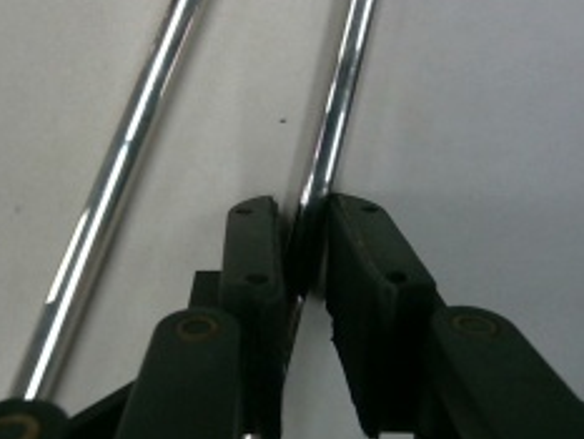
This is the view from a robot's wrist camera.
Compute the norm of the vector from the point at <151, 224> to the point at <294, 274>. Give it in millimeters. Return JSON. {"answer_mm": 32}
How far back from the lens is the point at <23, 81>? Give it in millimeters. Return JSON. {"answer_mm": 102}
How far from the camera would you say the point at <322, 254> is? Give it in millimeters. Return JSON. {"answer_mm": 98}
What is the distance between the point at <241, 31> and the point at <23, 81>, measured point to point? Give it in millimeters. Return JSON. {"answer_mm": 43}
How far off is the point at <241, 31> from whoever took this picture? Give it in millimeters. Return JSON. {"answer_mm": 101}
